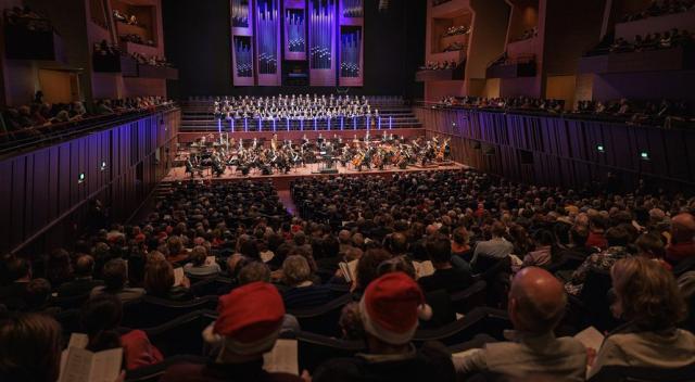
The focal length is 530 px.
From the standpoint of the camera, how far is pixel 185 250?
645cm

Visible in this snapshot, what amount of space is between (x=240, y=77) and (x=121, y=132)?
17.5 m

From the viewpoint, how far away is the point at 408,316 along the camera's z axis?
2.09 meters

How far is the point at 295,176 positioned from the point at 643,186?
11258mm

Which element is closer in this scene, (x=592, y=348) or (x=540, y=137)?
(x=592, y=348)

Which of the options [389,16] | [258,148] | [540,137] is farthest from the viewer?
[389,16]

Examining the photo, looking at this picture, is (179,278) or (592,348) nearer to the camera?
(592,348)

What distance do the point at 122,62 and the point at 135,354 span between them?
50.6ft

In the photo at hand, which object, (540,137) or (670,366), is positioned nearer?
(670,366)

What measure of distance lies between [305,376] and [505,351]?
2.92 ft

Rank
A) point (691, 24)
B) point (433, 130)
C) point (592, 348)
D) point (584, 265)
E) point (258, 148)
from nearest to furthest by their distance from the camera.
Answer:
point (592, 348) → point (584, 265) → point (691, 24) → point (258, 148) → point (433, 130)

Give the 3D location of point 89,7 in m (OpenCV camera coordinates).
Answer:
(-7.79, -5.56, 16.11)

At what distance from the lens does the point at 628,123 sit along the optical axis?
1323 centimetres

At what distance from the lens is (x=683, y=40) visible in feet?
43.0

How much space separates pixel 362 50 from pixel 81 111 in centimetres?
2197

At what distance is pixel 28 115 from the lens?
8.86 meters

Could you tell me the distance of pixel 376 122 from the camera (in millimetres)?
26953

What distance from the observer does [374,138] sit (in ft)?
84.3

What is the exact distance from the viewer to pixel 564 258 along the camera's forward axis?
4875 mm

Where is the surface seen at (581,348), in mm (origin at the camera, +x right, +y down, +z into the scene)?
(1003, 677, 2285)

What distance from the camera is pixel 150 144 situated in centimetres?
1686

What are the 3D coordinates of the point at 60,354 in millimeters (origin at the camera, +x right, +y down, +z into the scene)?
(-1117, 636, 2074)

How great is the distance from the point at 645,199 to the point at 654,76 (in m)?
7.83
